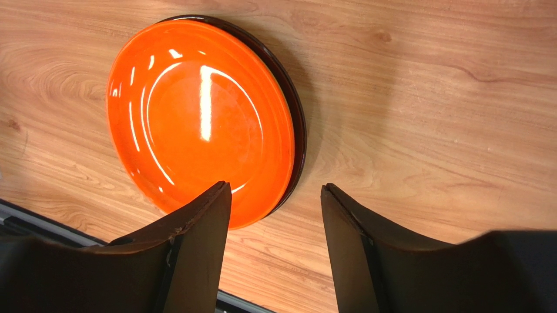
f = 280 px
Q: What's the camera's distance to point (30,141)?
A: about 30.1 cm
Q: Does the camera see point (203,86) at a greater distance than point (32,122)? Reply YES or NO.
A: NO
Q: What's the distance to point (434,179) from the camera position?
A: about 18.6 cm
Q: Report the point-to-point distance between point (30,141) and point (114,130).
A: about 16.3 cm
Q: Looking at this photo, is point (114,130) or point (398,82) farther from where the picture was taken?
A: point (114,130)
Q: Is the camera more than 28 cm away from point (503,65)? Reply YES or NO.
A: NO
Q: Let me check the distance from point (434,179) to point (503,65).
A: about 7.6 cm
